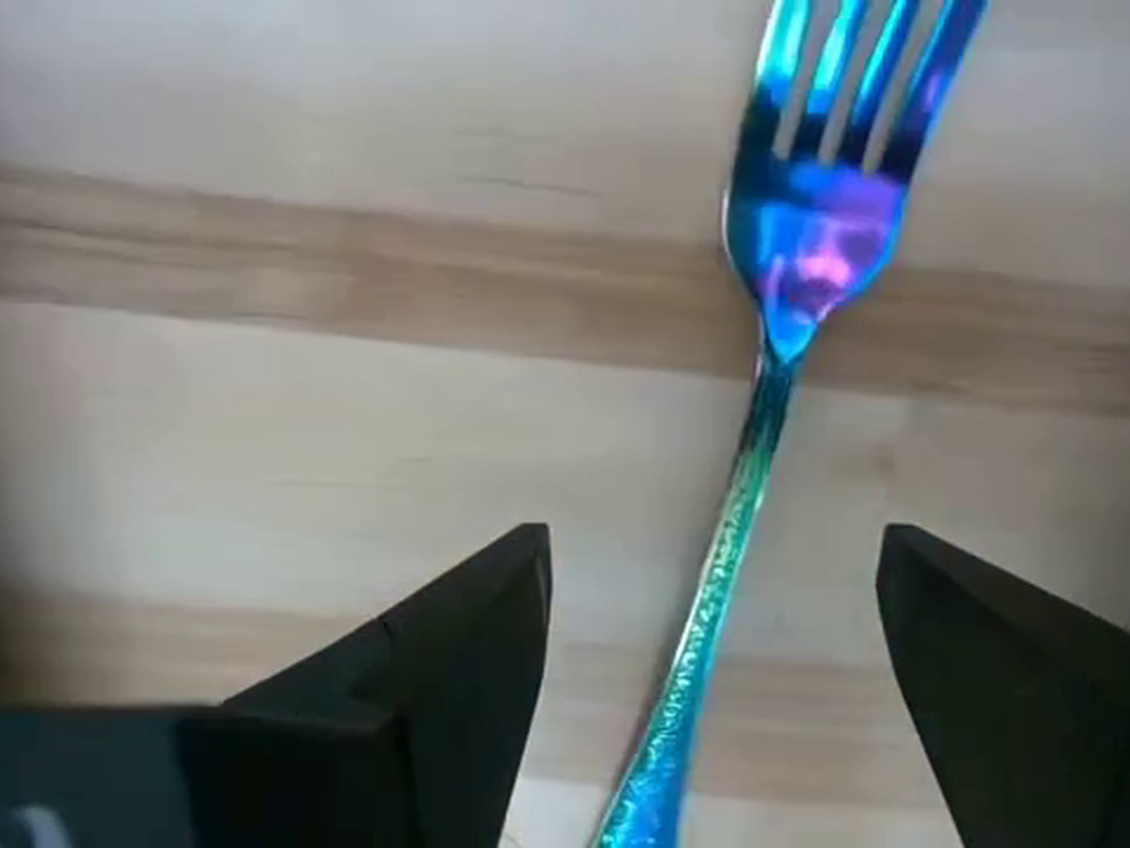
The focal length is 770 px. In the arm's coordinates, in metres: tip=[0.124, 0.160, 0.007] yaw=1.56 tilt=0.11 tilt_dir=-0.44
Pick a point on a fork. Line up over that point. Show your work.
Fork: pixel (813, 208)
Going straight down, the gripper lands at: (714, 475)
Gap right in the picture ≈ 0.013 m
Gap up in the picture ≈ 0.045 m
Picture right, in the arm's axes = (cos(yaw), sin(yaw)) = (cos(1.56), sin(1.56)) = (0.011, 1.000)
Picture up, in the arm's axes = (-sin(yaw), cos(yaw)) = (-1.000, 0.011)
Move = gap right × picture right + gap up × picture up = 0.013 × (0.011, 1.000) + 0.045 × (-1.000, 0.011) = (-0.045, 0.013) m
Goal = tip + move = (0.124, 0.160) + (-0.045, 0.013) = (0.079, 0.173) m
Distance to move = √((-0.045)² + 0.013²) = 0.047 m
Lined up before moving (within 0.02 m)? 0.047 ≥ 0.02, so no
